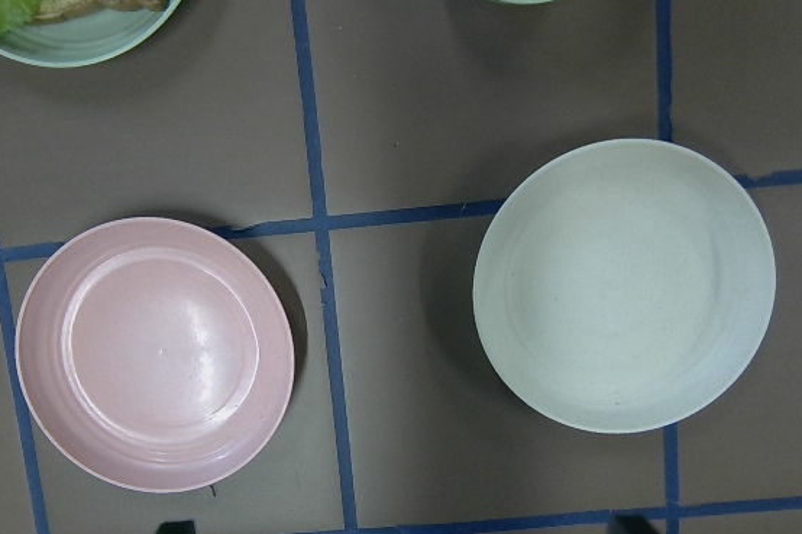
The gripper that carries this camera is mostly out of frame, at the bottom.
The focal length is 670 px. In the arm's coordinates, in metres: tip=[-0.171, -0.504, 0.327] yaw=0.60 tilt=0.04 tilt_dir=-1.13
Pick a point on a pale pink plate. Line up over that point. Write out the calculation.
Pale pink plate: at (157, 346)
Spot straight below the gripper: (365, 301)
Error right in the picture ≈ -0.157 m
Error up in the picture ≈ -0.033 m
Picture right, in the arm's axes = (cos(yaw), sin(yaw)) = (cos(0.60), sin(0.60)) = (0.825, 0.565)
Picture up, in the arm's axes = (-sin(yaw), cos(yaw)) = (-0.565, 0.825)
Move = error right * picture right + error up * picture up = -0.157 * (0.825, 0.565) + (-0.033) * (-0.565, 0.825) = (-0.111, -0.116) m
Target = tip + move = (-0.171, -0.504) + (-0.111, -0.116) = (-0.282, -0.620) m
Length of the move = sqrt((-0.111)^2 + (-0.116)^2) = 0.161 m
Lined up already (within 0.02 m)? 0.161 >= 0.02, so no
